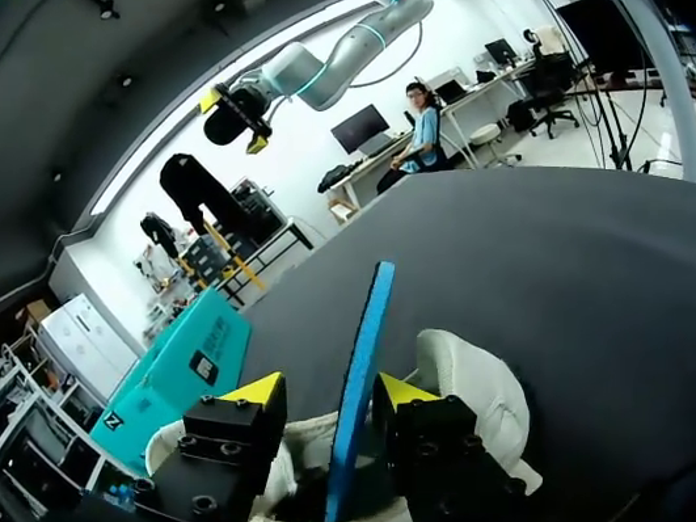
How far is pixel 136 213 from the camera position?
2.760 meters

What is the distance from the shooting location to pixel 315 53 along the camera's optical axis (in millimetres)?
2674

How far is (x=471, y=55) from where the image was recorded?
2.943 m

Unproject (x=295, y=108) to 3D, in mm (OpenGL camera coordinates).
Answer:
(-576, 1765, -2805)

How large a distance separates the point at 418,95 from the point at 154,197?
3.176 metres

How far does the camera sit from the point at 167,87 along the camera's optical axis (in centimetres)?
215.5

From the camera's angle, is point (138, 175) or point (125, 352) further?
point (138, 175)

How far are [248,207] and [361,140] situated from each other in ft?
4.765

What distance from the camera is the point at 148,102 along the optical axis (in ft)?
7.037

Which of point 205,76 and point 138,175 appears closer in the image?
point 205,76

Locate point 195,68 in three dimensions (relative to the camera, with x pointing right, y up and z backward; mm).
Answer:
(-1641, 2176, -2188)

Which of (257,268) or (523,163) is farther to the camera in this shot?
(257,268)

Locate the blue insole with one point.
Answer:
[359,382]

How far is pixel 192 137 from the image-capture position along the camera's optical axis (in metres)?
2.693

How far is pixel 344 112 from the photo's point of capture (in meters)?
2.902

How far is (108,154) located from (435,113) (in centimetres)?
356.9

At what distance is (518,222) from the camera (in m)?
0.320

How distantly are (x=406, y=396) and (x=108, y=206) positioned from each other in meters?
4.093
